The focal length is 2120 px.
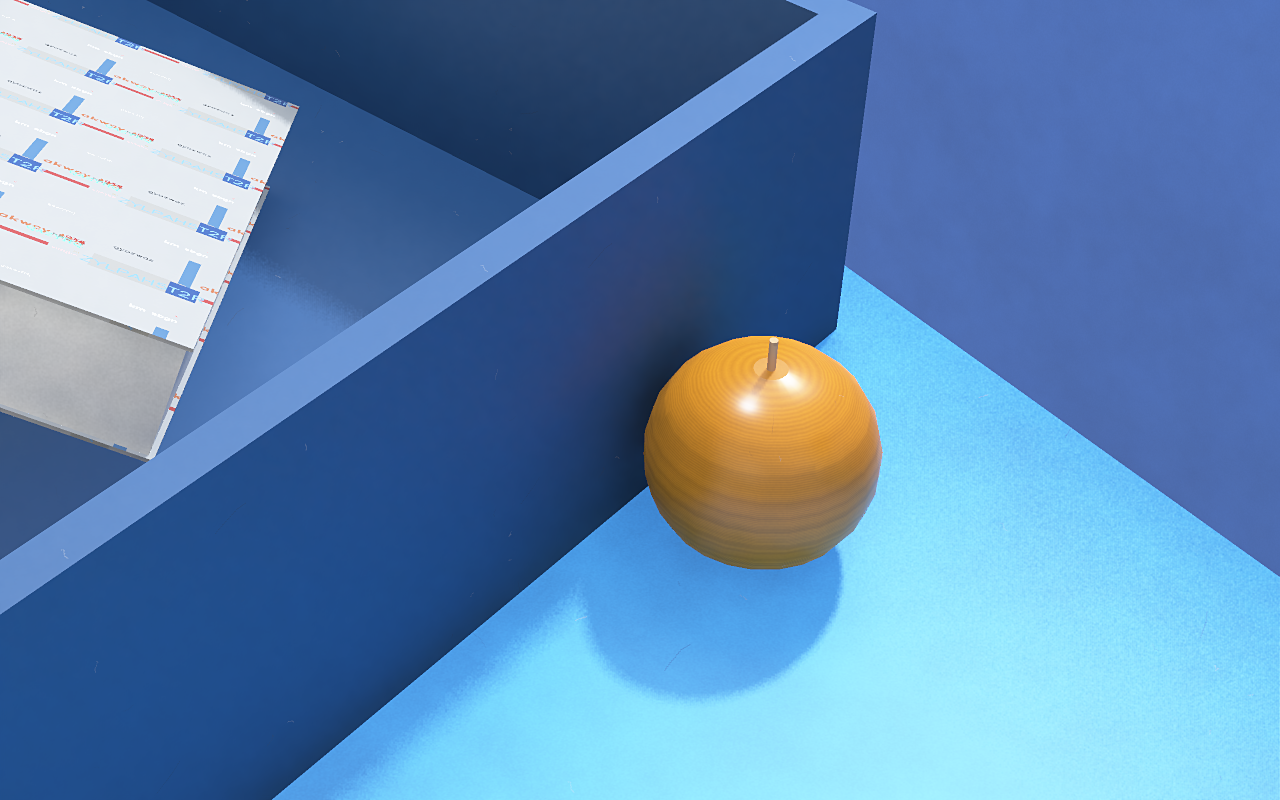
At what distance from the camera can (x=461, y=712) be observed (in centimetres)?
57.2

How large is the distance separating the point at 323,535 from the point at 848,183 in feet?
0.75

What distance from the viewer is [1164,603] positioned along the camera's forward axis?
2.013ft

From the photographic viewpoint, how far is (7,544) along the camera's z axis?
60.9cm

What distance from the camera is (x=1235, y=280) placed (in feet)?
3.53

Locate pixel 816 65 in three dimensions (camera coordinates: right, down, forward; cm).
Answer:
(5.1, -9.6, 61.0)

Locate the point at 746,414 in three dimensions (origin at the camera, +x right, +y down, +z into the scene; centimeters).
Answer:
(2.9, 0.4, 57.9)

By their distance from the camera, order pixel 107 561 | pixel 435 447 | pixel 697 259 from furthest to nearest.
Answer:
pixel 697 259 → pixel 435 447 → pixel 107 561

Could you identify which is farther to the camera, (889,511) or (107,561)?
(889,511)

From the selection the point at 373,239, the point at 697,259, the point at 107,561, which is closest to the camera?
the point at 107,561

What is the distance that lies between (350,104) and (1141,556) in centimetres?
34.2

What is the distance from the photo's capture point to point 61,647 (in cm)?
45.1

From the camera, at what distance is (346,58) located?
0.78m

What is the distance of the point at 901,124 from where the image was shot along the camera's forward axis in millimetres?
1234

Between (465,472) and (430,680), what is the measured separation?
6.5 centimetres

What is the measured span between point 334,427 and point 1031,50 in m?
0.72

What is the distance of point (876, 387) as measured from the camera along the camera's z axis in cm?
68.2

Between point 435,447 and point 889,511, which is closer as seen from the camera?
point 435,447

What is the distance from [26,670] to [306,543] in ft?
0.27

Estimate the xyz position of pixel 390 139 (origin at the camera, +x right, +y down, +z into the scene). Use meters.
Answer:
(-0.091, -0.095, 0.774)

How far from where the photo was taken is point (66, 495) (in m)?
0.62

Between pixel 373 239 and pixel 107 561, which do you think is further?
pixel 373 239

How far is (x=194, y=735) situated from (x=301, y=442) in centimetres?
7.8
